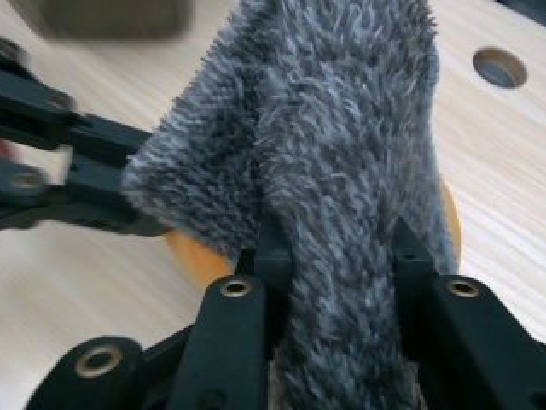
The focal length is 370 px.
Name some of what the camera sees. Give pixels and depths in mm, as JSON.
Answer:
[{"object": "grey fluffy cloth", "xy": [335, 135], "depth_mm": 82}]

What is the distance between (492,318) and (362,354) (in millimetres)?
26

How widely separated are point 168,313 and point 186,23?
9.37 inches

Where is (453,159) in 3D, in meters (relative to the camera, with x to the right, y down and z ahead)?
(0.135, -0.034, 0.269)

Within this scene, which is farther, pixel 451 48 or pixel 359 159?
pixel 451 48

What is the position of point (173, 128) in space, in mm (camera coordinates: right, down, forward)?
(-29, -22, 110)

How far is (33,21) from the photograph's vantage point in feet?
0.940

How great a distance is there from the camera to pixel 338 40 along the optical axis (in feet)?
0.270

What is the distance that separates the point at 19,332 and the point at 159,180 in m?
0.164

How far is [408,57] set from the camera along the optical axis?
81 mm

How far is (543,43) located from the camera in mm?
332

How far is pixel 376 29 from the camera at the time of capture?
8.0 cm

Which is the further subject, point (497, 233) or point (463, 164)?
point (463, 164)

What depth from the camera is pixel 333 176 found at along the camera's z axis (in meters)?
0.081

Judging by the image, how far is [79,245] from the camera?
230 mm

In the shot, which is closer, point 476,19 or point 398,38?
point 398,38

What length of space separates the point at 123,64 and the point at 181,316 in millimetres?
201

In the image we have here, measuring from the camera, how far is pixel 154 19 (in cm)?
29.2
